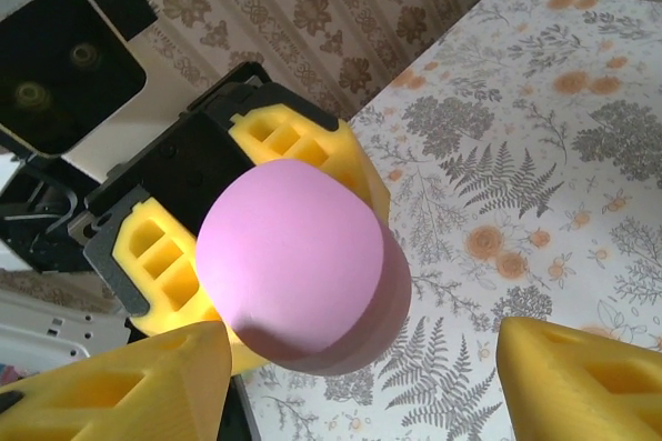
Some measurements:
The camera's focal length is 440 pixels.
**Question:** Does the case at (294, 263) sit on the left-hand side of the gripper in this picture? Answer yes or no.
**Answer:** Yes

**Question:** From the camera's perspective on the wrist, up or down to point at the case at (294, 263)?
**Answer:** The answer is up.

